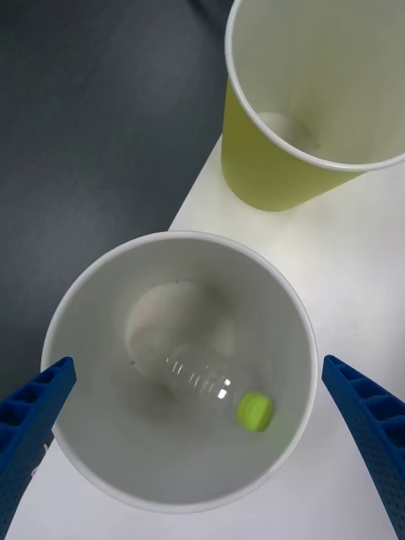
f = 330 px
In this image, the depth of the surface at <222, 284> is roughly 41.8cm.
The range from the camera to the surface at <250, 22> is 30.0cm.
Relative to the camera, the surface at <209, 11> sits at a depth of 133.5cm.
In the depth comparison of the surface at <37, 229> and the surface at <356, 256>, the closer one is the surface at <356, 256>.
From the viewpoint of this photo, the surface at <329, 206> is 50.8cm away.
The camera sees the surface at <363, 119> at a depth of 38.0cm.
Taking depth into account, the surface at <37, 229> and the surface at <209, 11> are 111.9cm apart.
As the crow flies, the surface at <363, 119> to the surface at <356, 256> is 20.3cm.
